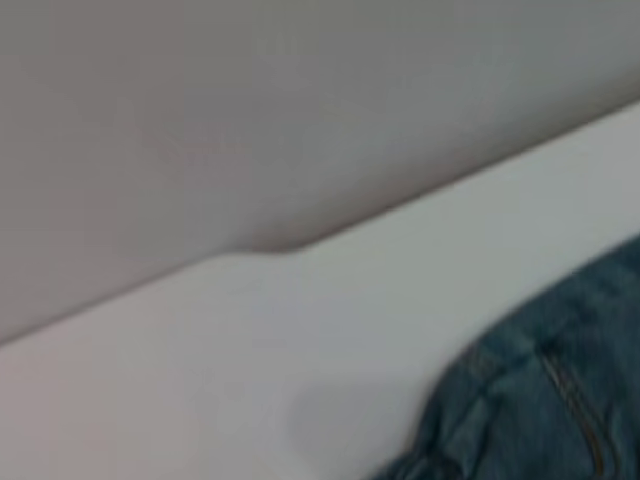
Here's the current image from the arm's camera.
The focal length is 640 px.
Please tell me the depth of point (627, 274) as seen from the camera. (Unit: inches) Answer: 14.2
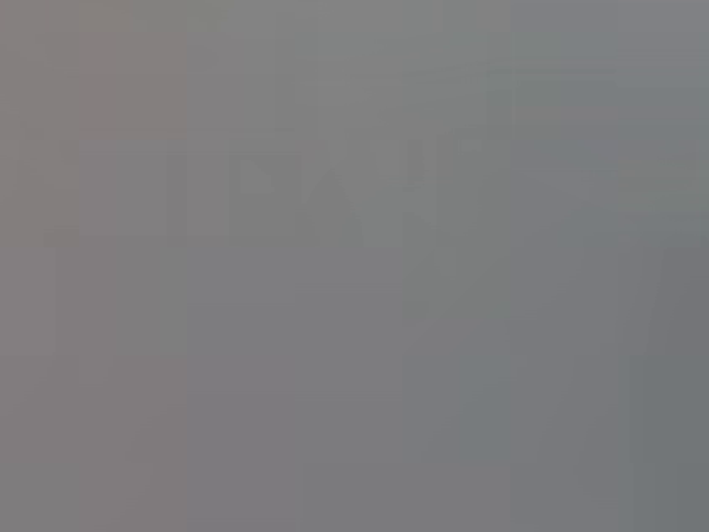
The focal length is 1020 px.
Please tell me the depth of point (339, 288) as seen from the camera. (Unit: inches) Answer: 15.6
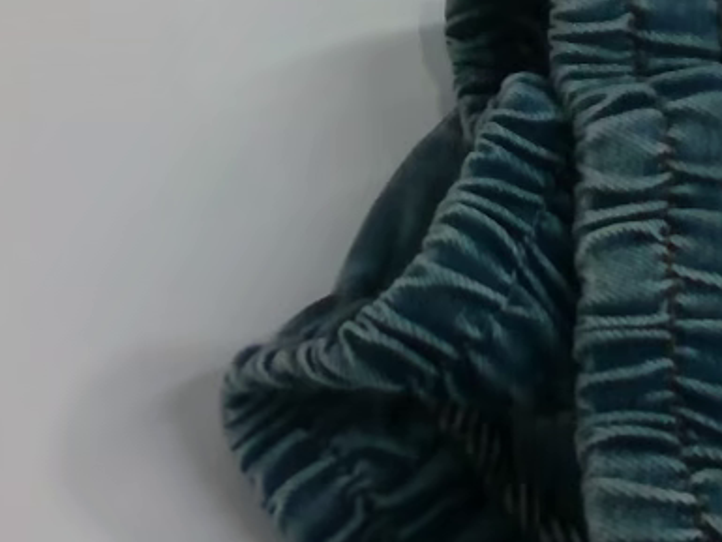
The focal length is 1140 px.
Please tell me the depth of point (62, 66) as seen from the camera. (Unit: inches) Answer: 11.4
